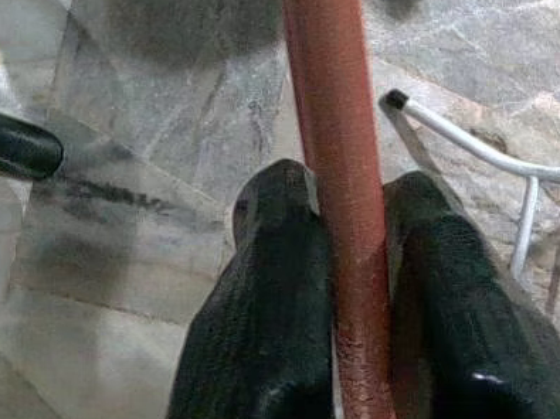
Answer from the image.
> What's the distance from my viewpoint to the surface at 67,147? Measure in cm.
Estimated at 75.9 cm.
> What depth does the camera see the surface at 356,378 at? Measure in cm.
The depth is 8.5 cm.
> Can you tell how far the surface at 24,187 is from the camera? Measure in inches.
It's about 29.5 in away.
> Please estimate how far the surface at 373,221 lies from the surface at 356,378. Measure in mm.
Looks like 23 mm.
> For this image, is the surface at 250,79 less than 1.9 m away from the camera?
Yes
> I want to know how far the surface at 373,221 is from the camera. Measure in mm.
I'd say 80 mm.
